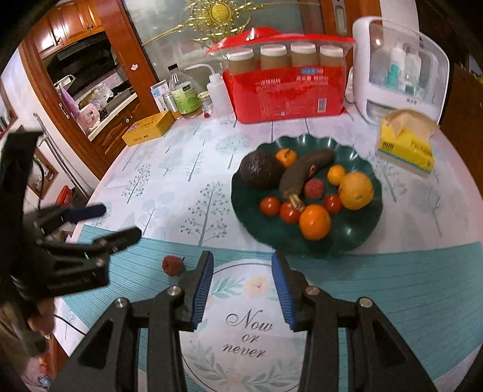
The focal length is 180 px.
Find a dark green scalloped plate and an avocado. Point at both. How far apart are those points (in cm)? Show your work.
Dark green scalloped plate: at (351, 229), depth ≈ 21.7 cm
Avocado: at (260, 169), depth ≈ 26.2 cm
Gap in the image plane ≈ 14.7 cm
Depth gap = 26.2 - 21.7 = 4.5 cm
Distance = √(gap in the image plane² + depth gap²) = √(14.7² + 4.5²) = 15.4 cm
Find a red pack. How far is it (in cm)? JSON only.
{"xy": [309, 90], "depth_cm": 33.0}
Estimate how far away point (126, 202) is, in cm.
37.5
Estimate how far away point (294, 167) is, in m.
0.26
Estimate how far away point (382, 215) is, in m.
0.23
